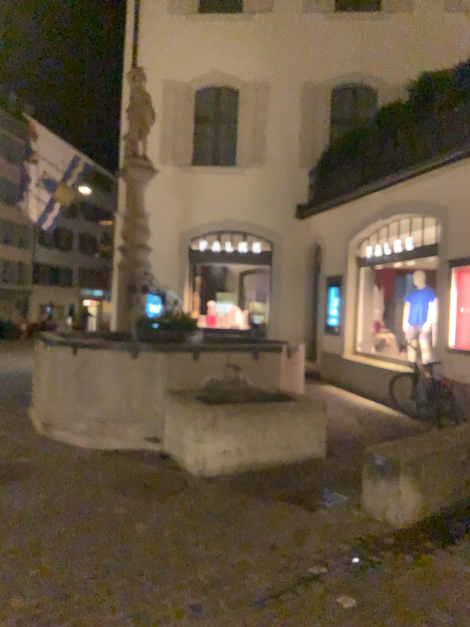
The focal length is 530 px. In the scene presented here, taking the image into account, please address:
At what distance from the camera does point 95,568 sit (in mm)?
3113

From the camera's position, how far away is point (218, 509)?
4000 millimetres

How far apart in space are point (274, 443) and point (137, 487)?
1.36m

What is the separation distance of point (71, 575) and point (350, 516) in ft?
6.51

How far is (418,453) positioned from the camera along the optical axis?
3939mm

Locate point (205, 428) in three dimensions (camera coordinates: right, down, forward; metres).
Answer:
(-0.26, 1.10, 4.80)

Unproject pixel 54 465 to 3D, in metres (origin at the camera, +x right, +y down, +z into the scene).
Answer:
(-1.59, 1.40, 4.66)

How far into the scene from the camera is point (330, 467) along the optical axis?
4.90 meters

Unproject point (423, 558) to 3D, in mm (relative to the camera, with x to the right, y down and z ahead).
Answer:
(1178, 1565, 3295)

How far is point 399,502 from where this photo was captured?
3.76 m

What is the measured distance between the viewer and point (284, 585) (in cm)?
296

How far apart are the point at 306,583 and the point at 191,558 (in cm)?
72

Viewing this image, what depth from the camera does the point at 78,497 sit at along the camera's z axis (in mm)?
4102

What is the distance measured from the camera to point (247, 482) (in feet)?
14.9

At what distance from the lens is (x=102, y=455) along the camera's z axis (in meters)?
4.93
